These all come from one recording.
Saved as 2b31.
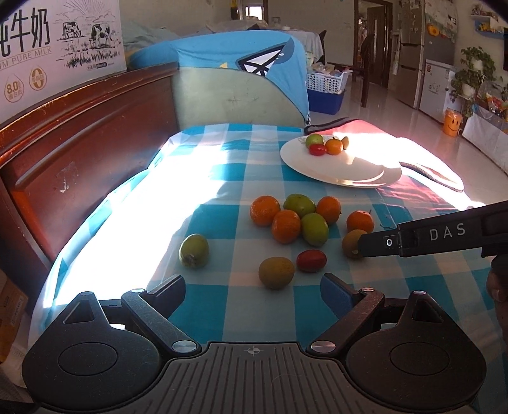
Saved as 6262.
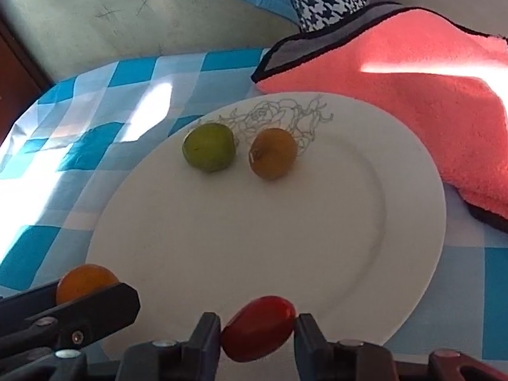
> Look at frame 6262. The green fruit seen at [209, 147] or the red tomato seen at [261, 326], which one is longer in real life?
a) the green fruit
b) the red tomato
a
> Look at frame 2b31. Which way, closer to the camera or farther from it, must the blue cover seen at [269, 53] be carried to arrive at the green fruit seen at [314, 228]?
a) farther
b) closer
b
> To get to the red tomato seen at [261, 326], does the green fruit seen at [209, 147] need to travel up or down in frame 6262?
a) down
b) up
a
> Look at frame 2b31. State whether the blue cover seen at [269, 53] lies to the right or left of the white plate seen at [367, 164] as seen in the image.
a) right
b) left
b
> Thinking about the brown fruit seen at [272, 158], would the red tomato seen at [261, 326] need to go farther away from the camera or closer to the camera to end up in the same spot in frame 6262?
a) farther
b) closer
a
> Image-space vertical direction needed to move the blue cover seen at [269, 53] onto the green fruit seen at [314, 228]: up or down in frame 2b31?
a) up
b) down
b
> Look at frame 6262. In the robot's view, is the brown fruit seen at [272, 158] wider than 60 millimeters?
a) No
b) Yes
a
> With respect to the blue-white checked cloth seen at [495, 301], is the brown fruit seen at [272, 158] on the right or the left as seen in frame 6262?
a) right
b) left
b
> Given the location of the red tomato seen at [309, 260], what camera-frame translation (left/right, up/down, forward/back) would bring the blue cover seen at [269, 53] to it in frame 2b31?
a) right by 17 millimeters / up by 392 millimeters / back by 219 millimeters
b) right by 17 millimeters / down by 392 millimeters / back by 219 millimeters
b
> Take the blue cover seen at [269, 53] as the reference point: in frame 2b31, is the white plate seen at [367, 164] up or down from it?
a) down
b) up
a
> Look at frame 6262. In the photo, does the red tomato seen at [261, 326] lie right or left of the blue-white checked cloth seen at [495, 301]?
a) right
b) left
b
